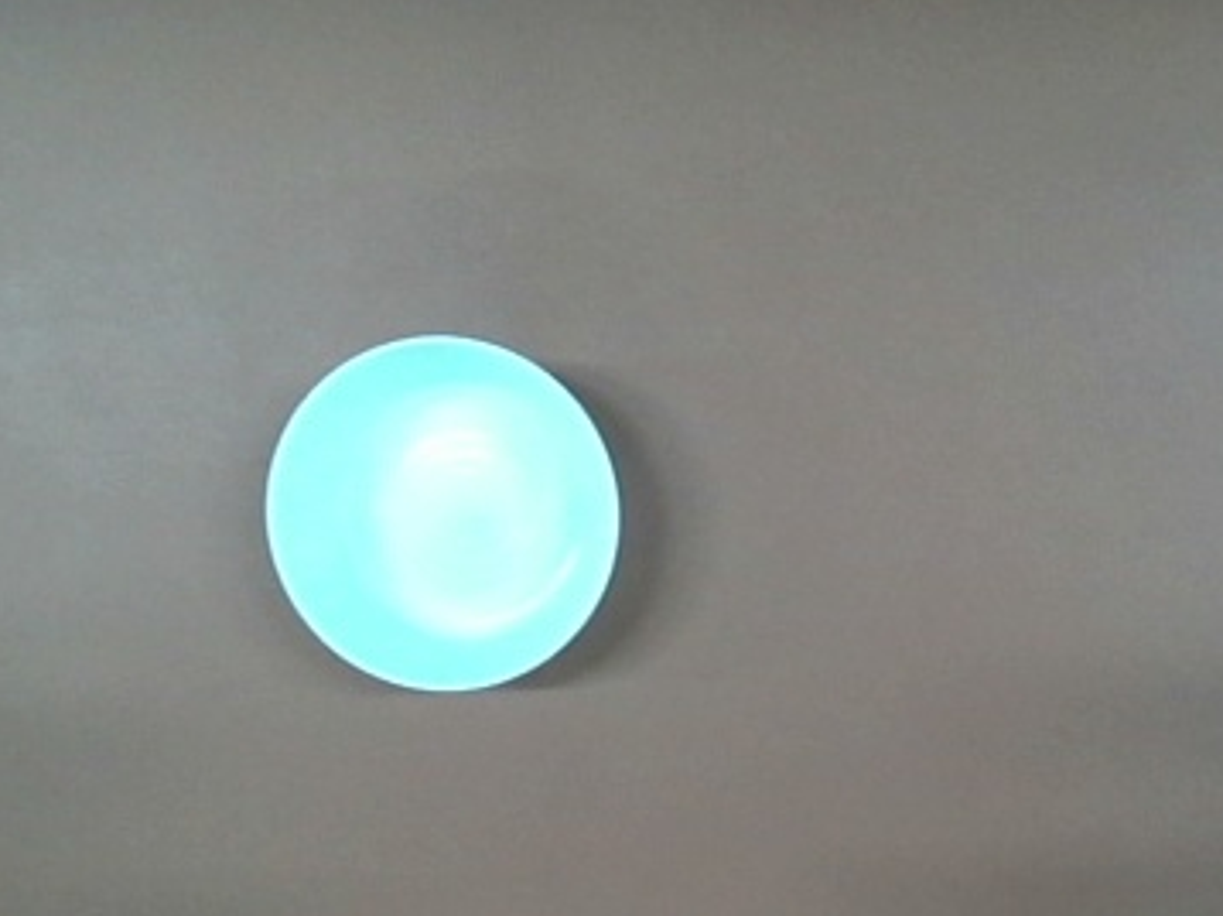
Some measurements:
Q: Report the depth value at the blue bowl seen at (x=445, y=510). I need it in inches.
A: 19.0in.
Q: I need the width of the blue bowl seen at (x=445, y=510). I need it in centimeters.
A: 12.5cm.
